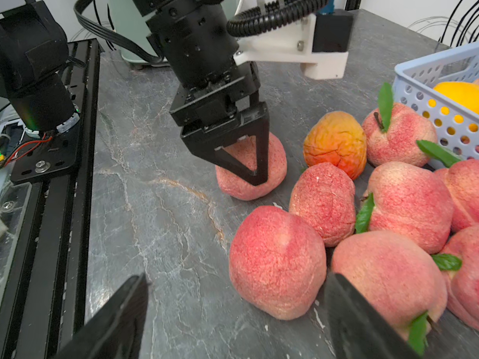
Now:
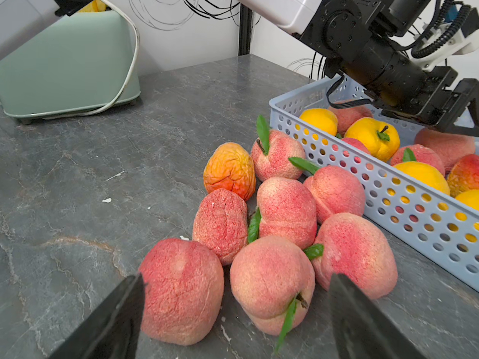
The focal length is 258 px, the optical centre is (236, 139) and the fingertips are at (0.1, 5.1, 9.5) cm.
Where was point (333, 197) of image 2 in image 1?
out of view
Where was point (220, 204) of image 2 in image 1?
[325, 180]
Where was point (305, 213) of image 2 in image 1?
[440, 215]
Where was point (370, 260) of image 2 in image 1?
out of view
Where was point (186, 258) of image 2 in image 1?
[291, 233]
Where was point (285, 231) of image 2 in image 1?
[407, 230]
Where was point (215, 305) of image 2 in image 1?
[316, 290]
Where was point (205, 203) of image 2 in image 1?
[309, 176]
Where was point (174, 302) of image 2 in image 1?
[276, 276]
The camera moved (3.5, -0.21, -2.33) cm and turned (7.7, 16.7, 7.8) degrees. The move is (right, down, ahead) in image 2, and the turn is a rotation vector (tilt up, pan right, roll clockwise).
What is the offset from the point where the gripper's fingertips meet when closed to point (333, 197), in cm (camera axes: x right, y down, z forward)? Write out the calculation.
In image 1: out of view, so can't triangulate
Estimated depth: about 27.7 cm
Right of the camera: about 10.4 cm
Down from the camera: about 5.9 cm
From the fingertips = (right, down, depth) - fingertips = (10.4, 5.9, 27.7) - (0.1, 5.1, 9.5) = (10.3, 0.8, 18.2) cm
Between the fingers? no
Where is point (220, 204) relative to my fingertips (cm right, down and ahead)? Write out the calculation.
In image 1: (325, 180)
Lens distortion: small
Without the rotation = (325, 180) rotated by (-7.7, -16.7, -7.8) degrees = (255, 206)
Disparity in x = 255 - 220 = 35 px
Pixels from centre = 255 - 236 = 19 px
Depth = (focal length * move right - pixels from centre * move ahead) / disparity = (258 * 3.5 - 19 * (-2.33)) / 35 = (903 - (-44.27)) / 35 = 947.27 / 35 = 27.1 cm
Right of the camera: about -1.7 cm
Down from the camera: about 6.4 cm
From the fingertips = (right, down, depth) - fingertips = (-1.7, 6.4, 27.1) - (0.1, 5.1, 9.5) = (-1.8, 1.3, 17.6) cm
Between the fingers? no
